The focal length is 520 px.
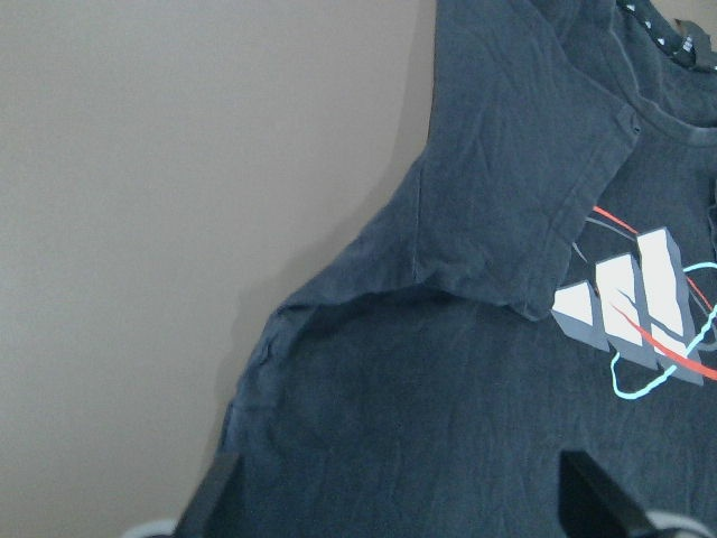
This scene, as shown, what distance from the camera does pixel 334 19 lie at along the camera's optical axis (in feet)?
1.128

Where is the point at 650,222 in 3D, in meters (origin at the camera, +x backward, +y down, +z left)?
(-0.408, -0.038, -0.228)

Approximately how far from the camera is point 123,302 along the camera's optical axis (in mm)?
257

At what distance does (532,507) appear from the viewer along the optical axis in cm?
32.3

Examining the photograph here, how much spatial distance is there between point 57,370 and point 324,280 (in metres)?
0.134

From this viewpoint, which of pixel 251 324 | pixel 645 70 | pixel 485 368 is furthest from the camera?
pixel 645 70

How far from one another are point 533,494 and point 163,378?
0.766ft

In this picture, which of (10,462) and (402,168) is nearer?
(10,462)

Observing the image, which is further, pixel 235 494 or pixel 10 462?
pixel 10 462

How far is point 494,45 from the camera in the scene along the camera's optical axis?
0.359 meters

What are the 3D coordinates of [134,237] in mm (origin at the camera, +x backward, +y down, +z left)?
(-265, -18, 114)

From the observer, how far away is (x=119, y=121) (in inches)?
10.81

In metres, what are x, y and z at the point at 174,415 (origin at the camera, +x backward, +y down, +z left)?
(-0.255, 0.070, 0.090)

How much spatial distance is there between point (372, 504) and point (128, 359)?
14.9 cm

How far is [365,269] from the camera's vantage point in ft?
0.961

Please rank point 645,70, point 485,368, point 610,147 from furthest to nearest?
point 645,70, point 610,147, point 485,368

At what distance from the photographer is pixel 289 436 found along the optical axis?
0.272 metres

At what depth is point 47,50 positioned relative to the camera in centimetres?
26.7

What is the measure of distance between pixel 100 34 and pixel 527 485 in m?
0.361

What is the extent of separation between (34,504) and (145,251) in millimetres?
123

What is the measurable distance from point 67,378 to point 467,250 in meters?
0.227

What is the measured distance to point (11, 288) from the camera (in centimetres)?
23.9

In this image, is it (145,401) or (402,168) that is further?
(402,168)
